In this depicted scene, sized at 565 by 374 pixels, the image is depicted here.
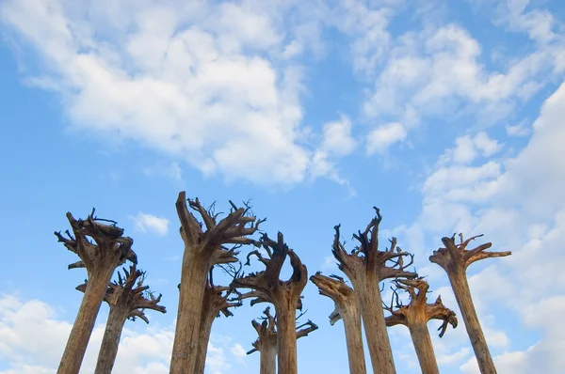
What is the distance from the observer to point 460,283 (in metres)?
19.3

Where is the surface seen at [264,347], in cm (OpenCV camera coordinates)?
(-86, 752, 2166)

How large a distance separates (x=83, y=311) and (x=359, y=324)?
32.7ft

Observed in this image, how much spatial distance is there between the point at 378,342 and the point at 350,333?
2521 mm

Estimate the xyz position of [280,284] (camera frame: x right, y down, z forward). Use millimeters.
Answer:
(-88, 3651, 17328)

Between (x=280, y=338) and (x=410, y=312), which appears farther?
(x=410, y=312)

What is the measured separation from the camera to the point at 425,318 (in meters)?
20.3

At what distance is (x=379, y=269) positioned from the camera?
16797 millimetres

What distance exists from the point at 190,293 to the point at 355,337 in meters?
6.82

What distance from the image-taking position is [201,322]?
17.5 m

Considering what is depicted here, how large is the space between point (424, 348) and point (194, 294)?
425 inches

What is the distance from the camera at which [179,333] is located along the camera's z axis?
43.3 ft

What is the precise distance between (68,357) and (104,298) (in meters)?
3.18

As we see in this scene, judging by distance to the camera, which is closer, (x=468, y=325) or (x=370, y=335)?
(x=370, y=335)

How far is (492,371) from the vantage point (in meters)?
17.3

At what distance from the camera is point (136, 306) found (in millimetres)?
19609

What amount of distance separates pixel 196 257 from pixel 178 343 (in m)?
2.61

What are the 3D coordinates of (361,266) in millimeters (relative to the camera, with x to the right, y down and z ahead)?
(2784, 2817, 16375)

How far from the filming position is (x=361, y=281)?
16.1 m

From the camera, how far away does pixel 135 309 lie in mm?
19953

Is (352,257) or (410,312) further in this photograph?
(410,312)
